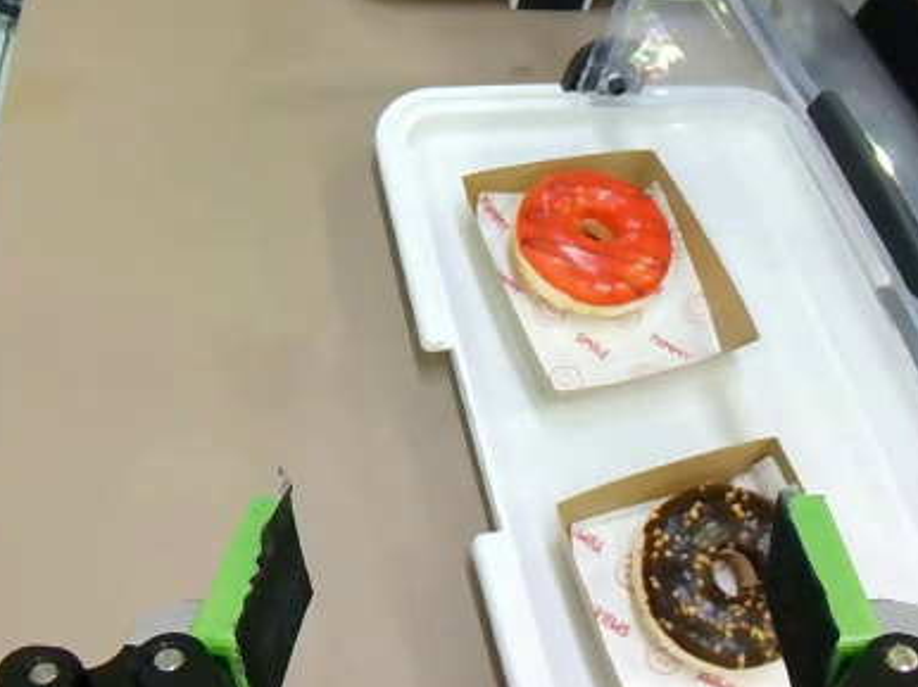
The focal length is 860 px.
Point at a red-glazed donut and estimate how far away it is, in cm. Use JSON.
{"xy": [593, 234], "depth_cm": 48.0}
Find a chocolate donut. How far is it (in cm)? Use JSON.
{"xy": [702, 528], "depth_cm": 39.0}
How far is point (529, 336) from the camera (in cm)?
44.9
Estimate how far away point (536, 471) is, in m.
0.416
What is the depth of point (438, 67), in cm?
57.9
